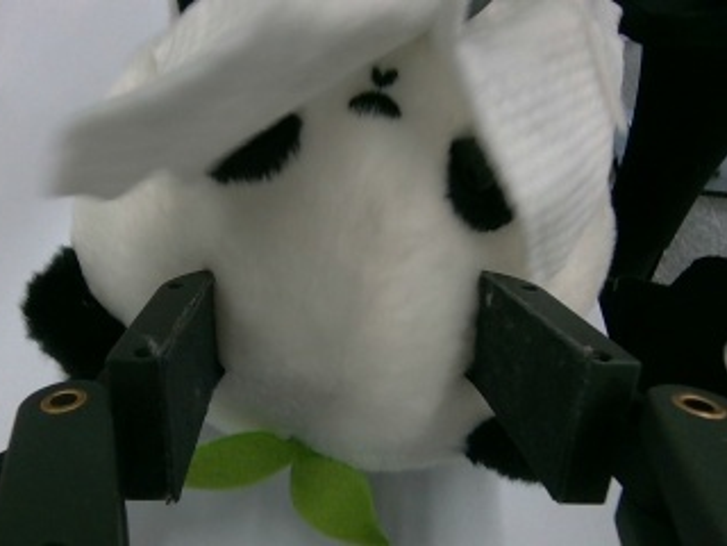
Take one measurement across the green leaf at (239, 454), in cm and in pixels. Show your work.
Physical size ≈ 1.3 cm
Endpoints: (235, 435), (246, 486)
Size in pixels = sqrt((246 - 235)^2 + (486 - 435)^2) = 52 px
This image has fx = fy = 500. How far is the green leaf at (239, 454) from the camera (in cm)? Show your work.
Depth = focal length * physical size / size in pixels = 500 * 1.3 / 52 = 12.5 cm
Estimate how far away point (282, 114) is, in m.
0.088
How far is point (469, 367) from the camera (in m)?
0.099
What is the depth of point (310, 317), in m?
0.114
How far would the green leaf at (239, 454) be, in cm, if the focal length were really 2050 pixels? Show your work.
Depth = focal length * physical size / size in pixels = 2050 * 1.3 / 52 = 51.2 cm
